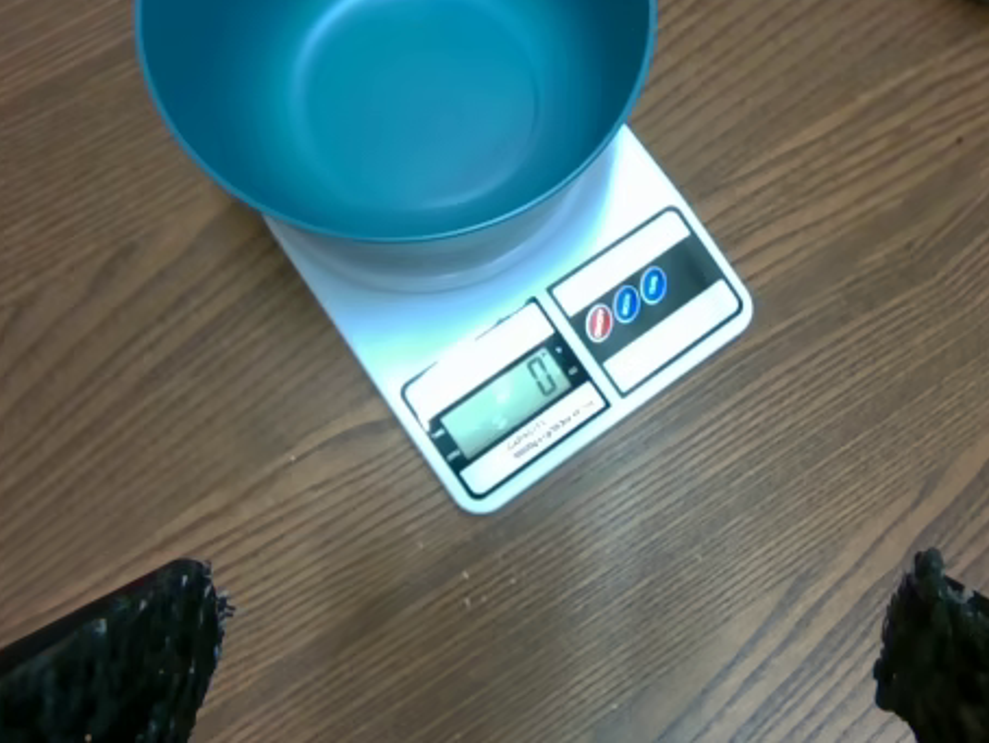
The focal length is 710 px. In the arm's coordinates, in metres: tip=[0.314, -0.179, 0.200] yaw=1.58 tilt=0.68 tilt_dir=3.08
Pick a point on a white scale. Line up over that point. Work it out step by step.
White scale: at (521, 343)
Spot straight below the gripper: (533, 542)
Offset right in the picture ≈ -0.007 m
Offset up in the picture ≈ 0.080 m
Picture right, in the arm's axes = (cos(yaw), sin(yaw)) = (cos(1.58), sin(1.58)) = (-0.009, 1.000)
Picture up, in the arm's axes = (-sin(yaw), cos(yaw)) = (-1.000, -0.009)
Move = offset right · picture right + offset up · picture up = -0.007 · (-0.009, 1.000) + 0.080 · (-1.000, -0.009) = (-0.080, -0.008) m
New position = tip + move = (0.314, -0.179) + (-0.080, -0.008) = (0.234, -0.187) m
Length of the move = √((-0.080)² + (-0.008)²) = 0.080 m
Lined up before the move (within 0.02 m)? 0.080 ≥ 0.02, so no
